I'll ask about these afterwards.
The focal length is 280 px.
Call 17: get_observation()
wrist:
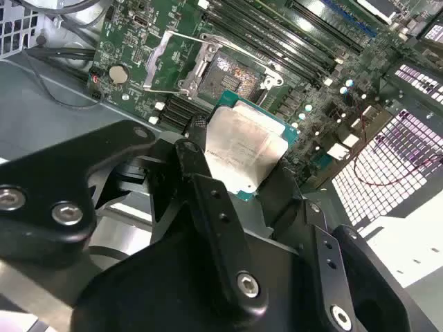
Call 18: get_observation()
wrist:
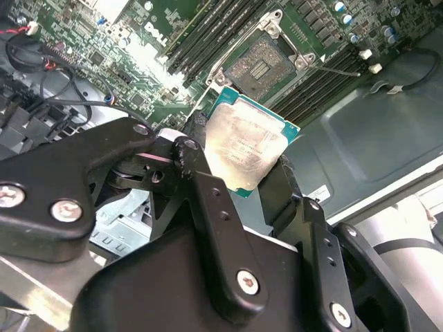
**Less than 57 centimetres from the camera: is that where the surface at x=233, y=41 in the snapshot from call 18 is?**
yes

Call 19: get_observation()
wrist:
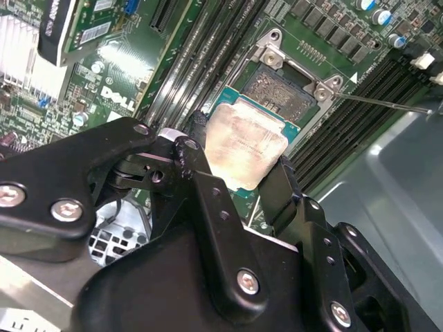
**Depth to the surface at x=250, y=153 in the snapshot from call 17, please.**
approximately 14.1 centimetres

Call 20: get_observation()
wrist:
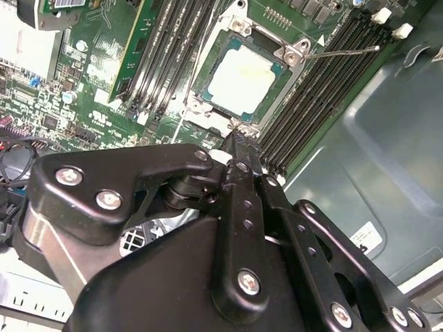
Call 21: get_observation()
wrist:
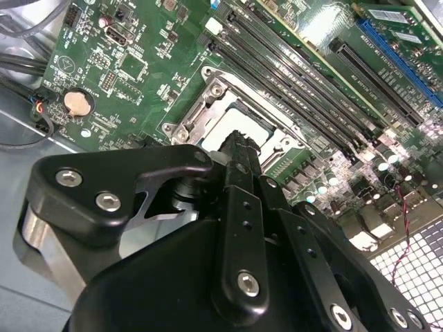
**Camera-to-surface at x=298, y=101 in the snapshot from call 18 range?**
approximately 31.1 centimetres

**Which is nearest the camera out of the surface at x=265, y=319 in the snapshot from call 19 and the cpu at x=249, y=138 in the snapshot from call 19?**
the surface at x=265, y=319 in the snapshot from call 19

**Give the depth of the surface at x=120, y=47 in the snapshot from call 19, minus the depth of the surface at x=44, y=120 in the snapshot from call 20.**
-5.7 centimetres

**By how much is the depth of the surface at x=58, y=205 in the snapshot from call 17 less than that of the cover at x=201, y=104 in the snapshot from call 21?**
14.1 centimetres

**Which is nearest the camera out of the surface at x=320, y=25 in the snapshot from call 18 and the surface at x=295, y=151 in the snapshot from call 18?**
the surface at x=320, y=25 in the snapshot from call 18

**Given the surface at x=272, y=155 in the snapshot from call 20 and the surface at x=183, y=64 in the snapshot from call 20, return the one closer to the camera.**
the surface at x=183, y=64 in the snapshot from call 20

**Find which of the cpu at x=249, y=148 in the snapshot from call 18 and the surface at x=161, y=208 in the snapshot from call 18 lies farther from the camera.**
the cpu at x=249, y=148 in the snapshot from call 18

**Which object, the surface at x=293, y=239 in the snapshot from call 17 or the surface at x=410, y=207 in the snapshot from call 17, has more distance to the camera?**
the surface at x=410, y=207 in the snapshot from call 17

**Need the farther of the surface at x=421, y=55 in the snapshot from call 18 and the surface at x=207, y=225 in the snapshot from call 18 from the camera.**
the surface at x=421, y=55 in the snapshot from call 18

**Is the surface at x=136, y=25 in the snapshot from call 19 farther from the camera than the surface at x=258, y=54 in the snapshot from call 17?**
no

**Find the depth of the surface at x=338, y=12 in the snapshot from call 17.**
approximately 26.0 centimetres

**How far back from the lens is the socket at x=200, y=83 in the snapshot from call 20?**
approximately 22.0 centimetres

